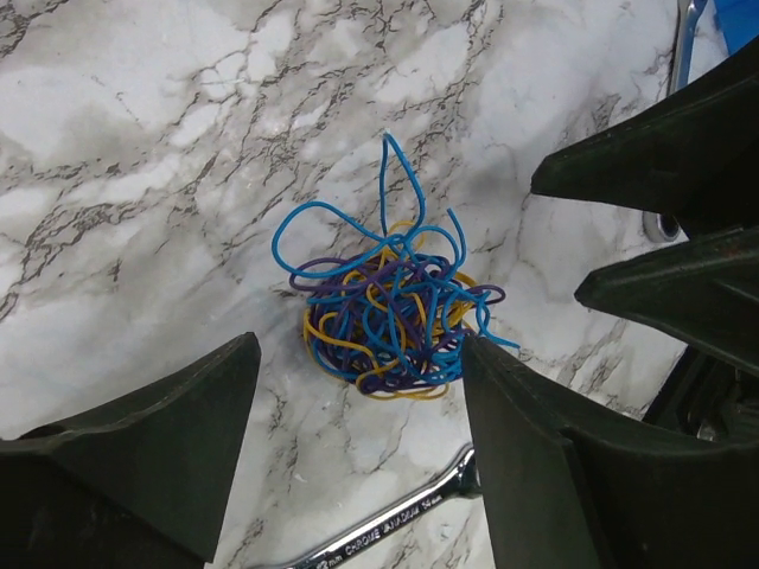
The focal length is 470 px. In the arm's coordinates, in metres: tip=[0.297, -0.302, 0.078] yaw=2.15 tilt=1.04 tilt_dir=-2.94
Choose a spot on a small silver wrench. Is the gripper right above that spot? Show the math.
Small silver wrench: pixel (457, 480)
Spot straight below the gripper: (300, 341)
Offset right in the image ~ 0.091 m
Offset up in the image ~ -0.078 m
Image right, in the arm's axes = (cos(yaw), sin(yaw)) = (cos(2.15), sin(2.15)) = (-0.547, 0.837)
Image up, in the arm's axes = (-sin(yaw), cos(yaw)) = (-0.837, -0.547)
Move = offset right * image right + offset up * image up = 0.091 * (-0.547, 0.837) + (-0.078) * (-0.837, -0.547) = (0.016, 0.119) m
Goal = tip + move = (0.297, -0.302) + (0.016, 0.119) = (0.313, -0.183) m
Length of the move = sqrt(0.016**2 + 0.119**2) = 0.120 m
Lined up (within 0.02 m)? 0.120 >= 0.02, so no
